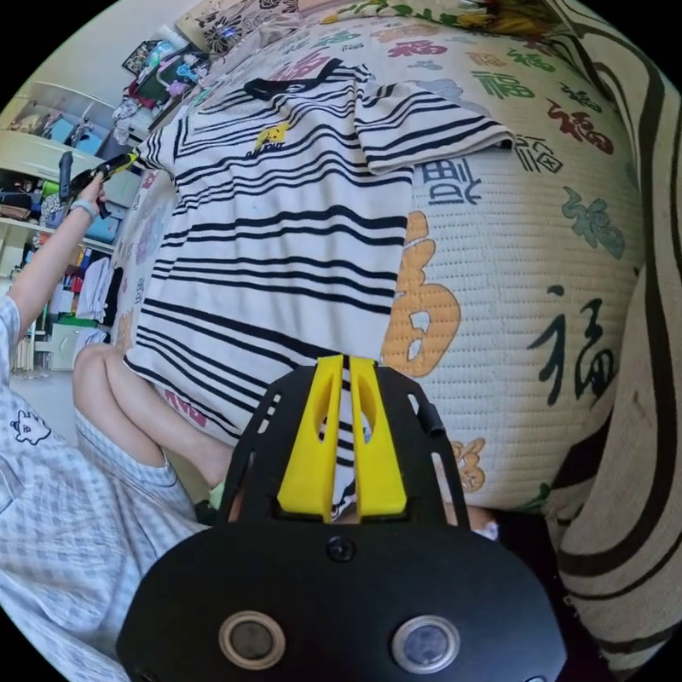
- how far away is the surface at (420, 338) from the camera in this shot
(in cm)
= 19.2
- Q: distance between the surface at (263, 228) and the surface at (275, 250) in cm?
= 4.2
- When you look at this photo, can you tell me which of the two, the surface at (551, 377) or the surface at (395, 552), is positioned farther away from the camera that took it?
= surface at (551, 377)
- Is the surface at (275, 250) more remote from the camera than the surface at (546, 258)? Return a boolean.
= true
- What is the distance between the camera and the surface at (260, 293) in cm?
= 25.8
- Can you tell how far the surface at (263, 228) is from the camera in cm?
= 26.6
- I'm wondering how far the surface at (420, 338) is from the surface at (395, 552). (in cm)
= 17.0
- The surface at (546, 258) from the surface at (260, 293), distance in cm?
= 28.5
